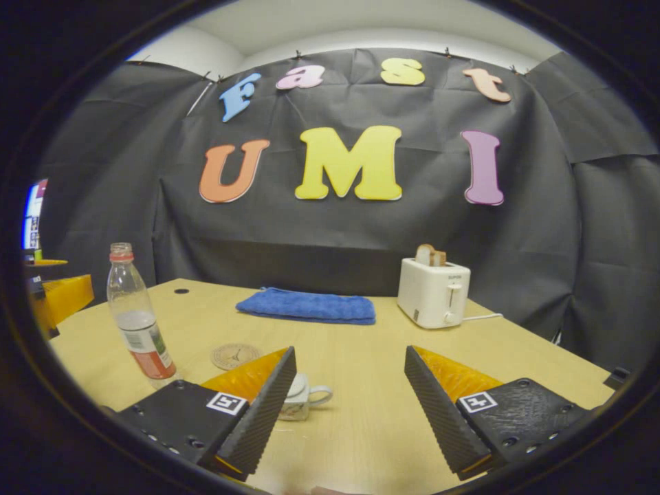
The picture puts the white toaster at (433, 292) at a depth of 0.46 metres.
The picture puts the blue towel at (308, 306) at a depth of 0.57 metres.
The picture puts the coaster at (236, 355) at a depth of 0.32 metres.
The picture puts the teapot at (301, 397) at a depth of 0.17 metres.
